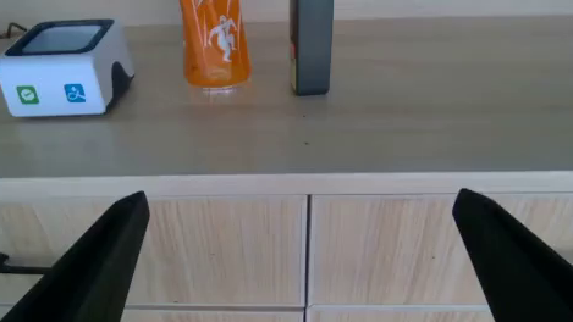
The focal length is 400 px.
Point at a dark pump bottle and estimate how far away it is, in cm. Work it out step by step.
Position in the image: (312, 49)
Edges: (291, 48), (331, 48)
Size in pixels = 331 - 291 = 40 px
Physical size ≈ 3.9 cm
Depth = focal length × physical size / size in pixels = 400 × 3.9 / 40 = 39.0 cm
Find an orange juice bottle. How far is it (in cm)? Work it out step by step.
Position in the image: (215, 44)
Edges: (185, 45), (246, 41)
Size in pixels = √((246 - 185)² + (45 - 41)²) = 61 px
Physical size ≈ 5.8 cm
Depth = focal length × physical size / size in pixels = 400 × 5.8 / 61 = 38.0 cm
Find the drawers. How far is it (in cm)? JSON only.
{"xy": [215, 249], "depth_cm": 35.9}
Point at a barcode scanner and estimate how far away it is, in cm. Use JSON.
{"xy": [62, 83], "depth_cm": 36.7}
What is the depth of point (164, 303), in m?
0.405
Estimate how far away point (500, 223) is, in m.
0.103
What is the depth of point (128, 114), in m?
0.397
